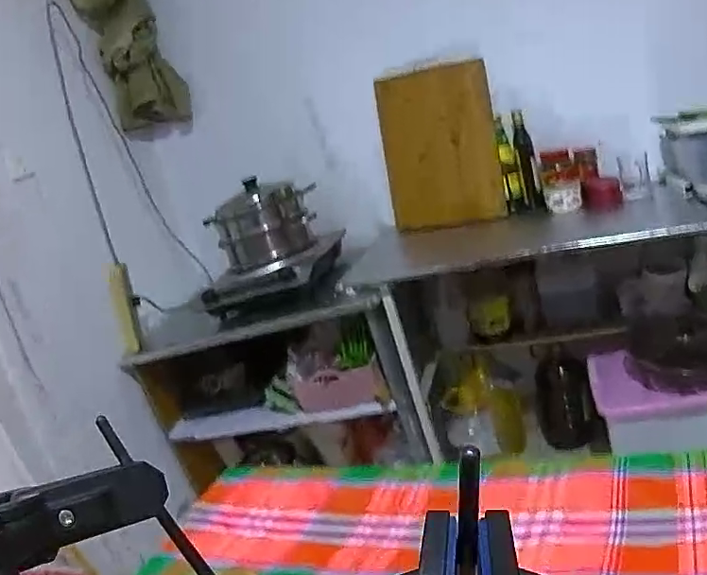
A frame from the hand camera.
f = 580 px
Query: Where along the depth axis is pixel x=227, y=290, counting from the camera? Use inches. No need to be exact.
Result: About 55 inches from the camera.
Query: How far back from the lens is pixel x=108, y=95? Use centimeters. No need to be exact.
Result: Pixel x=108, y=95 sits about 160 centimeters away.
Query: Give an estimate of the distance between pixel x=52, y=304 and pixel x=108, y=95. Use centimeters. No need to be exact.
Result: It comes to 68 centimeters.
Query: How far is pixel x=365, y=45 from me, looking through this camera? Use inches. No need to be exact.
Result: Roughly 61 inches.
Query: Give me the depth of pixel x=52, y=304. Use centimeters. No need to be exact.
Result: 130 centimeters.
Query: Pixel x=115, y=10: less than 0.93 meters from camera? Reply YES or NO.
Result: NO.
